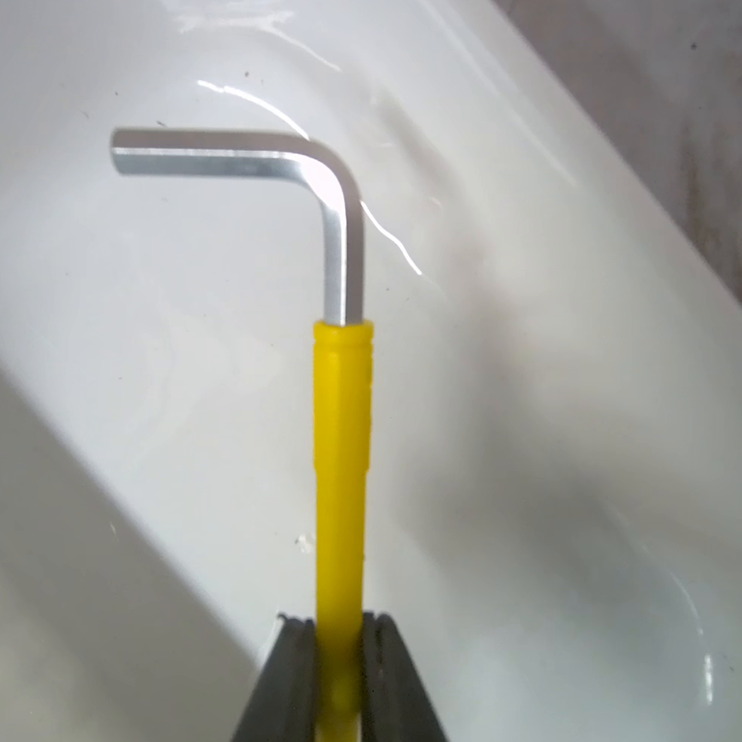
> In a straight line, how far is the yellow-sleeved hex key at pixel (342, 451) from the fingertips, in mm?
about 41 mm
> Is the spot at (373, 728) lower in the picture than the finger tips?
yes
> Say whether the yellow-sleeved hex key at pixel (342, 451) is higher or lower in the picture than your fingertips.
higher
